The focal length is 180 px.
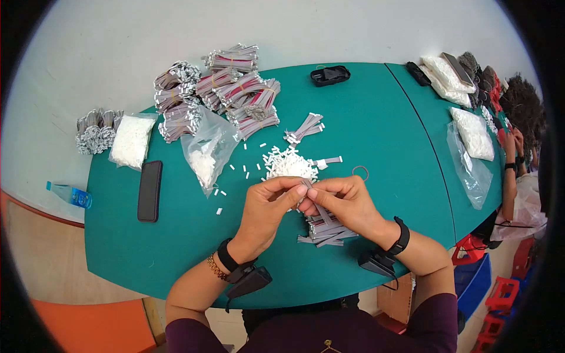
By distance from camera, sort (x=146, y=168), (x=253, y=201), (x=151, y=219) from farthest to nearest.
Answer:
(x=146, y=168), (x=151, y=219), (x=253, y=201)

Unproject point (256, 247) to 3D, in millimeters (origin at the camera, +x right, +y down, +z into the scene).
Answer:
(-26, 104, 233)

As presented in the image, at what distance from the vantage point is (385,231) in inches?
8.48

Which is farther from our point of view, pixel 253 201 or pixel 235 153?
pixel 235 153

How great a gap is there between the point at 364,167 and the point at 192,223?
0.386 m

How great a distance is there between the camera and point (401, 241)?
0.212 meters

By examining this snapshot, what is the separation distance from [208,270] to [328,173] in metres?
0.286

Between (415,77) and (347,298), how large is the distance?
2.512 ft

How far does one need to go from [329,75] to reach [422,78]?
38.2cm

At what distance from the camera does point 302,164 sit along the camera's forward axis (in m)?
0.361

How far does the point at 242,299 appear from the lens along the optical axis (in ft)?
1.001

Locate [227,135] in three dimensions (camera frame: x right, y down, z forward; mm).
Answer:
(-89, -67, 323)

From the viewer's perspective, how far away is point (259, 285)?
0.693 ft

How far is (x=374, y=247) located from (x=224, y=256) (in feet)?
0.778

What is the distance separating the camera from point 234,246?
0.765ft

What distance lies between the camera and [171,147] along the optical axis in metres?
0.416

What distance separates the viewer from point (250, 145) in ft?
1.300

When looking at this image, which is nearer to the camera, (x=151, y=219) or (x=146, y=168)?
(x=151, y=219)

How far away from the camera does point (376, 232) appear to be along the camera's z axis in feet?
0.705

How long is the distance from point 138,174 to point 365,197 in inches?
21.18

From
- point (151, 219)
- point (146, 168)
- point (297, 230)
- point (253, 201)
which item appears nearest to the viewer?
point (253, 201)

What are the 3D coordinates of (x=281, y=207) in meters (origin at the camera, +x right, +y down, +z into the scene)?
(0.008, 0.047, 0.232)
